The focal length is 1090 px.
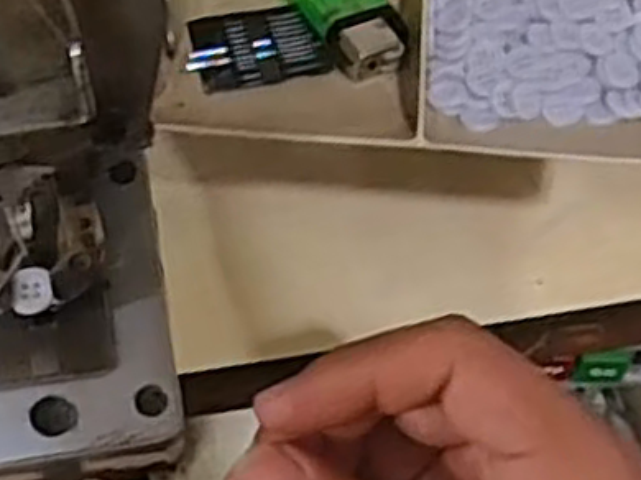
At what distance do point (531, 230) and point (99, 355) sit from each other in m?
0.20

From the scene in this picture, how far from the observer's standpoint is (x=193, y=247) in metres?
0.39

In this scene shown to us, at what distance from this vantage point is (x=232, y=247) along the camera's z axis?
1.302 ft

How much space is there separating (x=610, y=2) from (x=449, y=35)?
53 mm

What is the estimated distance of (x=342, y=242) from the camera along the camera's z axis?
403 millimetres

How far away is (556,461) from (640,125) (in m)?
0.12

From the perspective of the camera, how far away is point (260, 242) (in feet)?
1.31

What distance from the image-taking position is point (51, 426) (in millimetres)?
244

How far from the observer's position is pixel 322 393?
9.90 inches

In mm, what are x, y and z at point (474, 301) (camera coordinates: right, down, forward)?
(53, 21, 388)

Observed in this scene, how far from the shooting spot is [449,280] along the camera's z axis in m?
0.39

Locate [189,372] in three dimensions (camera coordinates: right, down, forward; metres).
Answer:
(-0.044, 0.044, 0.364)

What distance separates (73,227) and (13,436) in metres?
0.05

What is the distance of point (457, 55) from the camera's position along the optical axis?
326 mm

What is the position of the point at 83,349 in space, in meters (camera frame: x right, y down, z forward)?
(-0.055, 0.025, 0.252)

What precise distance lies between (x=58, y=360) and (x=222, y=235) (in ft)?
0.50

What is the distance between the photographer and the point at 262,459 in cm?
25.5
